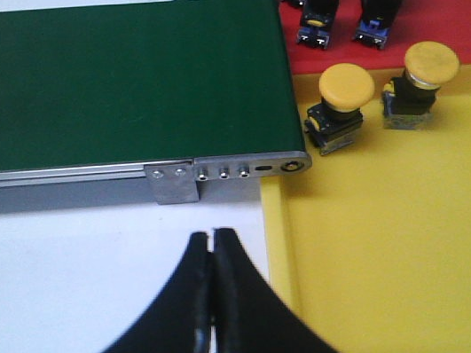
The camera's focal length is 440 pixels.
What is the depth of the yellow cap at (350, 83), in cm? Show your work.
Real span ≈ 3.7 cm
Edges: (325, 100), (367, 72)
Span in pixels = sqrt((367 - 325)^2 + (100 - 72)^2) = 50 px
Distance = focal length * real span / span in pixels = 440 * 3.7 / 50 = 32.6 cm
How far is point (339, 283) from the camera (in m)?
0.315
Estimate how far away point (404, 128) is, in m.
0.371
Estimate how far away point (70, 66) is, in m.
0.333
